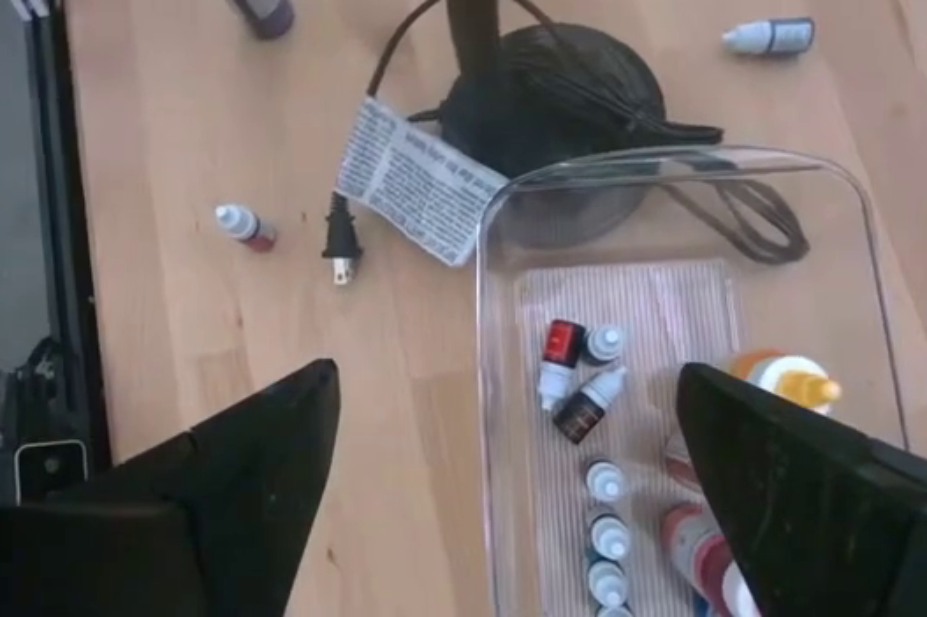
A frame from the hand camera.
Q: Need the left-right offset of the printed paper tag wrt the fingertips. Answer in centimetres. Tell me briefly.
A: From here, 2.6 centimetres left.
Q: Estimate the distance between the camera and the printed paper tag. Answer in centimetres. Tell me briefly.
A: It's about 30.9 centimetres away.
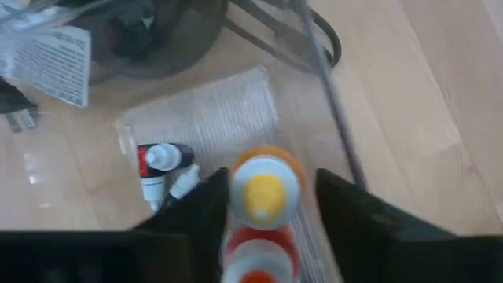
Q: Need the left-right offset of the white cap at pixel (x=163, y=156) wrt the fingertips. Answer in centimetres. Tell me briefly.
A: From here, 5.9 centimetres left.
Q: Estimate the distance between the camera and the white cap at pixel (x=163, y=156). Answer in centimetres. Tell me briefly.
A: It's about 14.3 centimetres away.
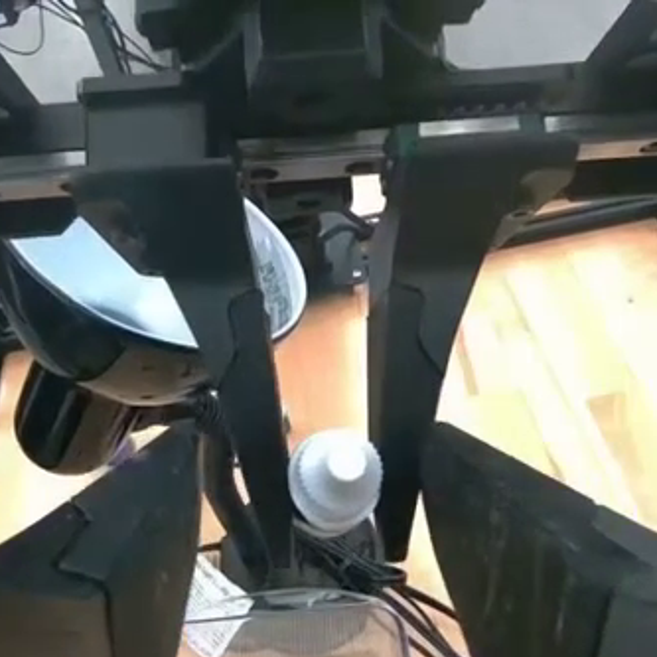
Q: Need the left-right offset of the white cap wrt the fingertips. Answer in centimetres. Tell me briefly.
A: From here, 0.3 centimetres right.
Q: Estimate the distance between the camera and the white cap. Answer in centimetres. Tell me briefly.
A: It's about 11.4 centimetres away.
